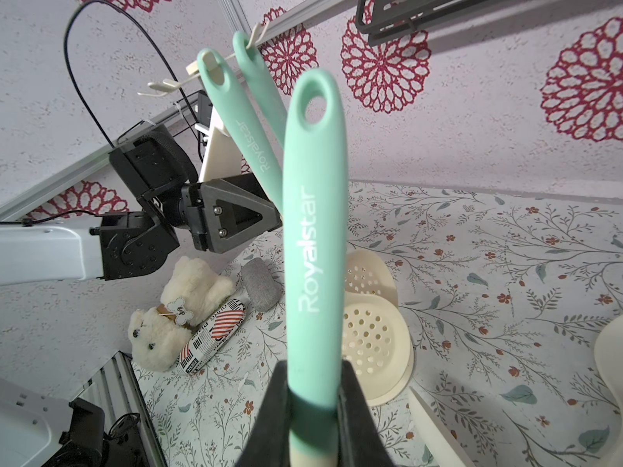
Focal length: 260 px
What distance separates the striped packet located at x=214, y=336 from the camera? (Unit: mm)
530 mm
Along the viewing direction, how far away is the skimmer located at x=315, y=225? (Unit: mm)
65 mm
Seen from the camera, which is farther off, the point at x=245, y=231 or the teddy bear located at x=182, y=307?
The teddy bear located at x=182, y=307
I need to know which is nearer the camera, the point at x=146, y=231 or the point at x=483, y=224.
The point at x=146, y=231
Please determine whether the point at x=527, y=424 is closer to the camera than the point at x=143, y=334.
Yes
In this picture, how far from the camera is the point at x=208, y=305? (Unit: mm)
608 mm
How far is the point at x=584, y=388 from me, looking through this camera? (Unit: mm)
292 mm
